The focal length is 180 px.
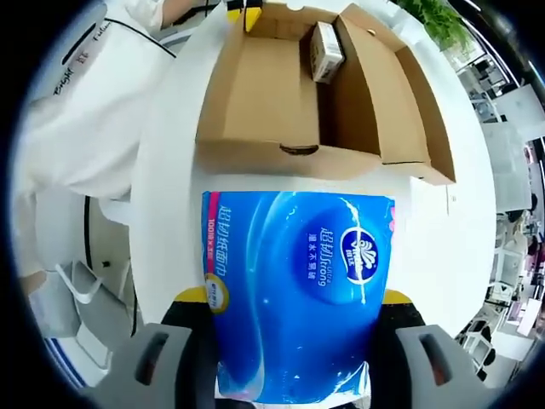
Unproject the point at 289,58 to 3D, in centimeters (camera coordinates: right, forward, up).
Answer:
(0.4, 22.7, 25.4)

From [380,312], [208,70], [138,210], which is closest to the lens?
[380,312]

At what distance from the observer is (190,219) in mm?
192

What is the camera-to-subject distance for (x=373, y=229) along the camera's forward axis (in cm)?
7.0

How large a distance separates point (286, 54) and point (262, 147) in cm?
24.5

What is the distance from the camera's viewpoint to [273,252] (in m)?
0.067

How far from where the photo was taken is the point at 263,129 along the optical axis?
20.8 centimetres

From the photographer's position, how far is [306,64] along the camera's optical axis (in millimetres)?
232

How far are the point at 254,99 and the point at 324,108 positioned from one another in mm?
100

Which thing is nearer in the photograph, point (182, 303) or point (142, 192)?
point (182, 303)

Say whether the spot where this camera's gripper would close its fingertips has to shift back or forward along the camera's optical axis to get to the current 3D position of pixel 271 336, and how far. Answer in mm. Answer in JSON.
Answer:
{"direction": "back", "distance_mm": 66}

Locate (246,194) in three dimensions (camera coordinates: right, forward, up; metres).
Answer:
(-0.017, 0.073, 0.005)

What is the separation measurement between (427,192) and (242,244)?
348 millimetres

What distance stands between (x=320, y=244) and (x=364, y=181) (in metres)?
0.201

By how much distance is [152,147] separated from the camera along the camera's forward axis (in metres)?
0.185

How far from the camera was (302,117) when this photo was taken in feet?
0.720

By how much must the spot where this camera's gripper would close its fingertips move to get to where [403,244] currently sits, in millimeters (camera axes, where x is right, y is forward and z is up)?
(177, 116, -4)

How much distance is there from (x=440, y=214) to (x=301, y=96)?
0.346 m

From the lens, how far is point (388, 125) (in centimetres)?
15.0

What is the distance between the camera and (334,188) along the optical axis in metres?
0.226

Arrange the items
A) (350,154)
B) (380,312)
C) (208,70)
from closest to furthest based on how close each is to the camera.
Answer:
(380,312)
(350,154)
(208,70)

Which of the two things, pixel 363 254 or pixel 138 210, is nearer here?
pixel 363 254

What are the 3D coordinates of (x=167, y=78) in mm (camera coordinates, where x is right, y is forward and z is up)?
(-202, 191, 217)

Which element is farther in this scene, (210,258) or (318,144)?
(318,144)

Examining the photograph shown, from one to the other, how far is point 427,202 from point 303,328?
33.2 cm

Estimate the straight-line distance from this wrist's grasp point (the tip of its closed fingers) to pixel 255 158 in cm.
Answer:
10.9

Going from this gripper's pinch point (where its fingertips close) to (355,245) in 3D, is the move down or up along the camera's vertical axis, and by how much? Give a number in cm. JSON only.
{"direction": "up", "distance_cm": 4.0}
